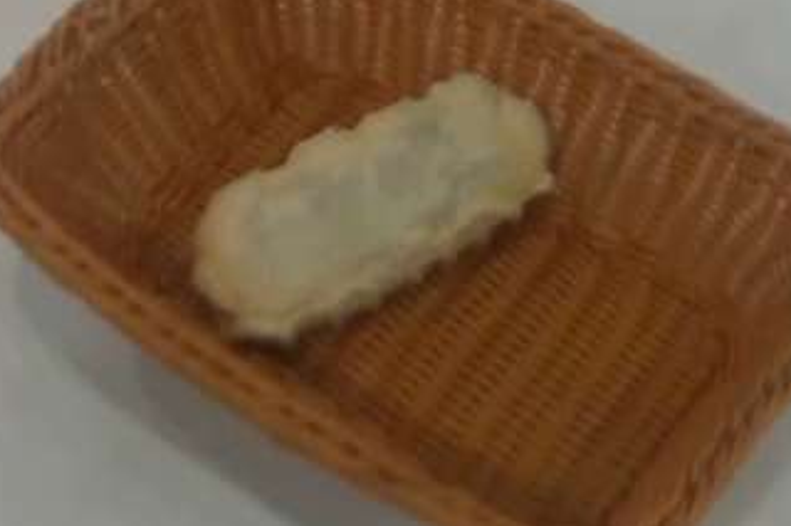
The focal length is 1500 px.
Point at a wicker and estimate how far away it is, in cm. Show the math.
Position in the image: (567, 391)
Endpoints: (70, 13), (767, 421)
Span in the image = sqrt((767 - 70)^2 + (421 - 13)^2) = 808 px
True span ≈ 28.5 cm
Distance = focal length * true span / span in the image = 1500 * 28.5 / 808 = 52.9 cm
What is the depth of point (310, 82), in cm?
63.3
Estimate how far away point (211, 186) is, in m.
0.609
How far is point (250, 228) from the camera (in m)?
0.546
